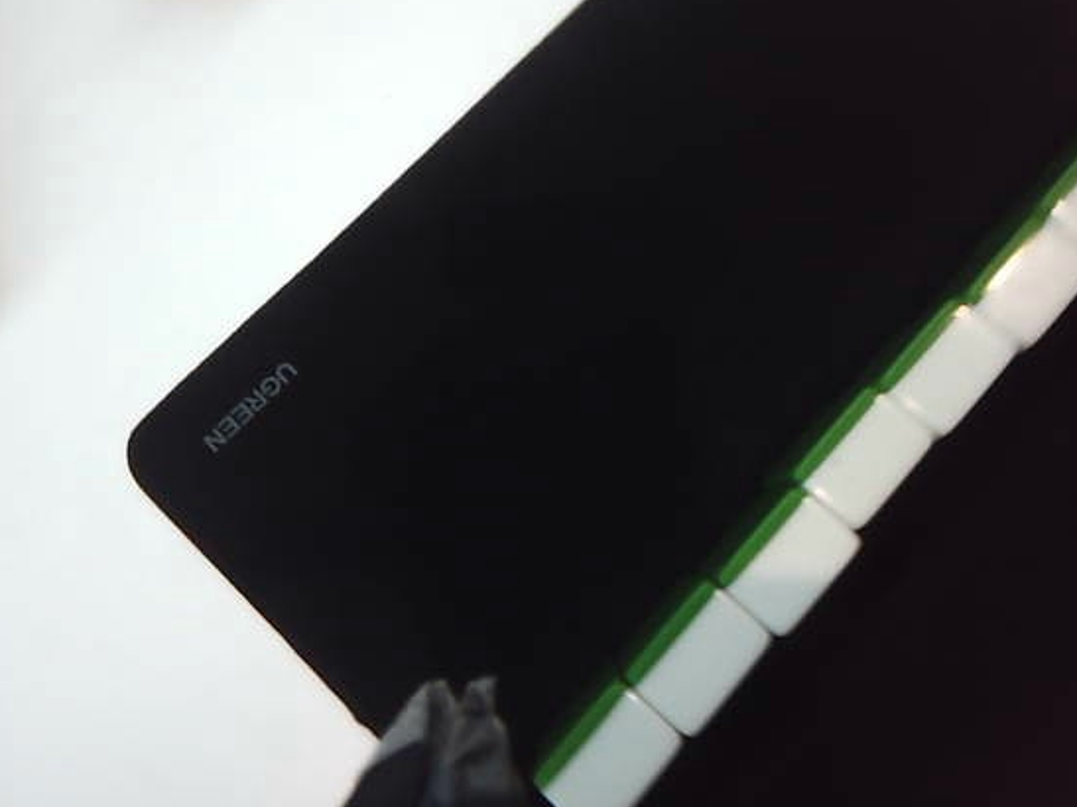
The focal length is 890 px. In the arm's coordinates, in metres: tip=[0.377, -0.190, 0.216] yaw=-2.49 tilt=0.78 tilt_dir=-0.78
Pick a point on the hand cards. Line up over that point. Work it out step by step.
Hand cards: at (863, 457)
Going straight down, the gripper lands at: (573, 652)
Gap right in the image: about 0.076 m
Gap up in the image: about 0.052 m
Image right, in the arm's axes = (cos(yaw), sin(yaw)) = (cos(-2.49), sin(-2.49)) = (-0.795, -0.606)
Image up, in the arm's axes = (-sin(yaw), cos(yaw)) = (0.606, -0.795)
Move = gap right * image right + gap up * image up = 0.076 * (-0.795, -0.606) + 0.052 * (0.606, -0.795) = (-0.029, -0.087) m
Target = tip + move = (0.377, -0.190) + (-0.029, -0.087) = (0.348, -0.277) m
Distance to move = sqrt((-0.029)^2 + (-0.087)^2) = 0.092 m
Lined up to begin with (within 0.02 m)? 0.092 >= 0.02, so no
